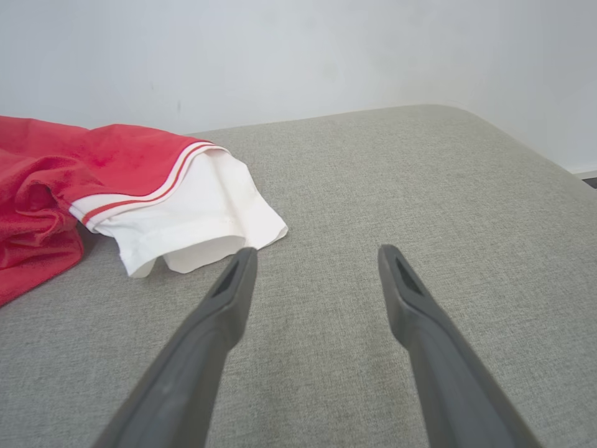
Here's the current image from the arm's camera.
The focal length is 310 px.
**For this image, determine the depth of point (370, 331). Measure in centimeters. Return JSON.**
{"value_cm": 16.7}

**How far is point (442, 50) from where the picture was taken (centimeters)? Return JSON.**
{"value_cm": 50.6}

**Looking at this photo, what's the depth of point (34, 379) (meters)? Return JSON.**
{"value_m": 0.170}

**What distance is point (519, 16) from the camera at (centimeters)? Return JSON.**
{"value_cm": 47.7}

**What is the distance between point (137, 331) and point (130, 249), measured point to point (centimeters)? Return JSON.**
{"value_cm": 4.7}

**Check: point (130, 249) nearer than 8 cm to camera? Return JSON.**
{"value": false}

